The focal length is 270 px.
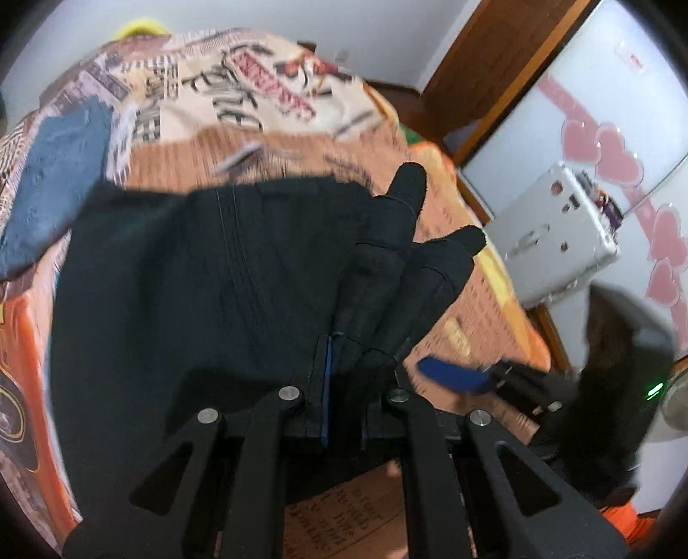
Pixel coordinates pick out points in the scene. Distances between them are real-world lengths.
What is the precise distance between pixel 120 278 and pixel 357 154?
0.331 meters

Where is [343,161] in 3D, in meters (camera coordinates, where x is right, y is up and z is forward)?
(-0.003, 0.152, 0.326)

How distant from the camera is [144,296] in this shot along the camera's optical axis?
0.124 meters

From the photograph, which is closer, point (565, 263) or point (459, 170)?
point (565, 263)

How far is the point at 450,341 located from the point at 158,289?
0.239m

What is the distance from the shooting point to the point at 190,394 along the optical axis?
118mm

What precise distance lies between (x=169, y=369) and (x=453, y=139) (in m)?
1.829

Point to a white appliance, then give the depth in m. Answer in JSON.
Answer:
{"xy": [554, 232], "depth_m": 0.658}

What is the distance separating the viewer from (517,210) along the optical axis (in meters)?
0.808

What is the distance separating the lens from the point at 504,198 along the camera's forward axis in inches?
42.44

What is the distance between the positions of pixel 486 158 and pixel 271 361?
4.492 ft

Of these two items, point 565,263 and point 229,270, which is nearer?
point 229,270

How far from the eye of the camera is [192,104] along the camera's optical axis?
10.07 inches

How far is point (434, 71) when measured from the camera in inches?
63.70

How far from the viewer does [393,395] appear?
76 mm

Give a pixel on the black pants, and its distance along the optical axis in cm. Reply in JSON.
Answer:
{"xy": [206, 274], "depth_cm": 15.0}

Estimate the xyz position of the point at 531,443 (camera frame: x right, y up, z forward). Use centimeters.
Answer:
(9.5, -8.5, 9.0)

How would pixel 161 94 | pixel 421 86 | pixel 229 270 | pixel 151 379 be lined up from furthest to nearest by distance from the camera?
pixel 421 86, pixel 161 94, pixel 229 270, pixel 151 379

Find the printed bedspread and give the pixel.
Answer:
(266, 142)

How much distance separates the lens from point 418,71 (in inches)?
65.87
